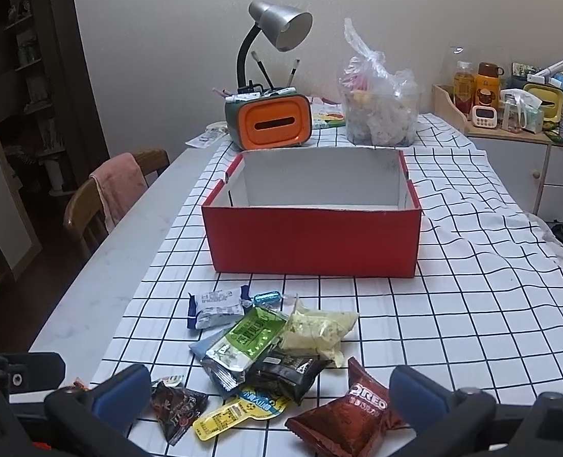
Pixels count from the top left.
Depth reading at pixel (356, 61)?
around 85.9cm
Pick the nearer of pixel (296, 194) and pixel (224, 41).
pixel (296, 194)
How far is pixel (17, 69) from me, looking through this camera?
around 251.5cm
